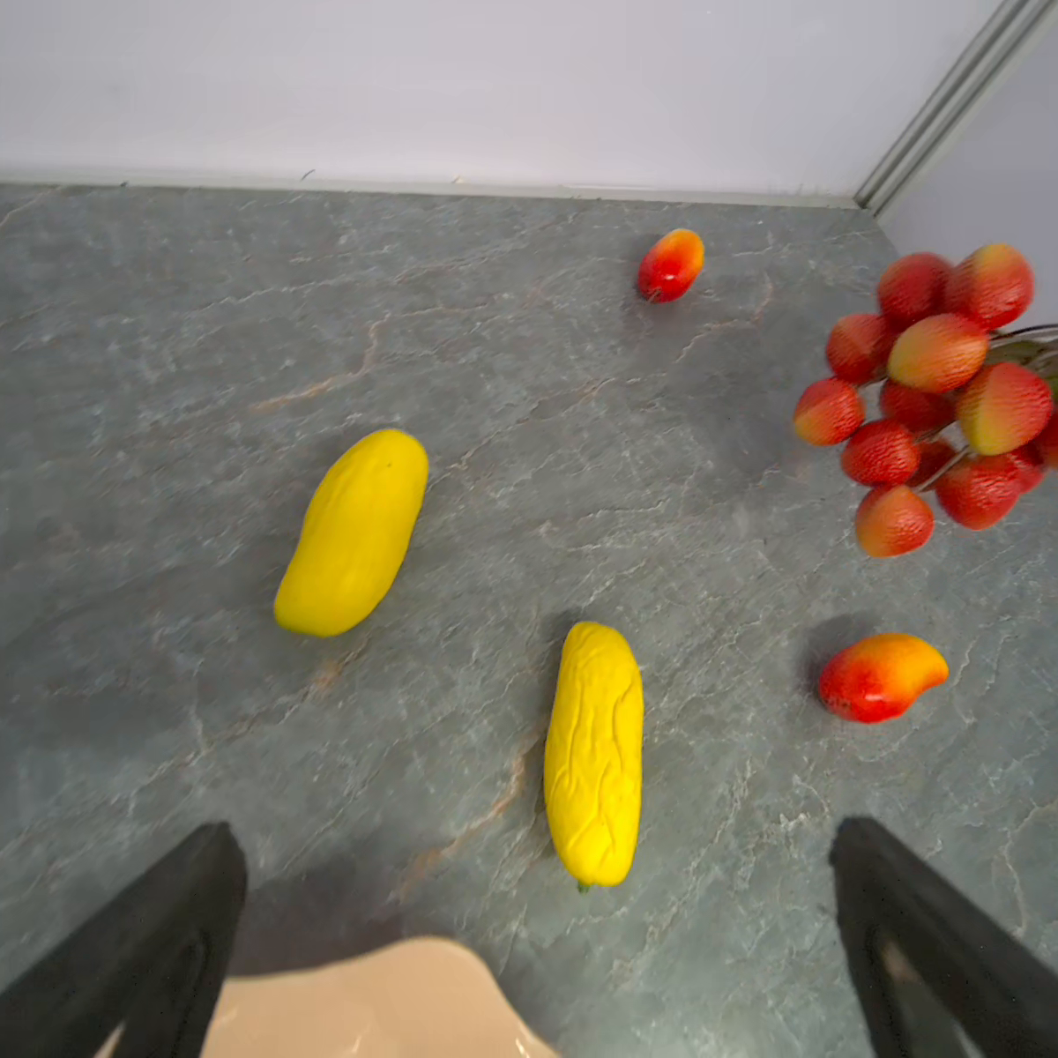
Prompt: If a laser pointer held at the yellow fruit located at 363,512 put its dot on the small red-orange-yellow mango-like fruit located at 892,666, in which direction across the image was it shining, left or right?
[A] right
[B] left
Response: A

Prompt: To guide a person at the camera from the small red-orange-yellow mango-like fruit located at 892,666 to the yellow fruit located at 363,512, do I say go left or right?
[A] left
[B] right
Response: A

